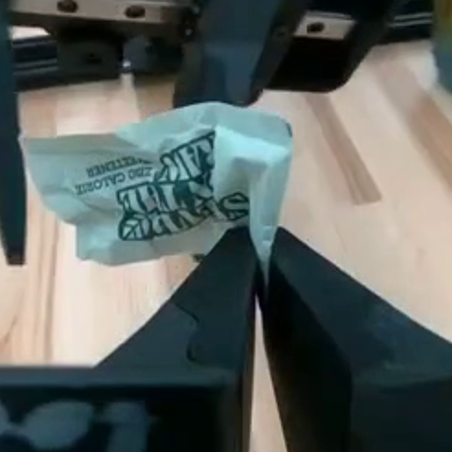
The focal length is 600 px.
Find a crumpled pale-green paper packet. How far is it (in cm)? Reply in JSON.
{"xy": [158, 182], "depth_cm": 11.7}
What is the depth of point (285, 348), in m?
0.085
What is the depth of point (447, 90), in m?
0.551
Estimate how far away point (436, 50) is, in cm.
53.2
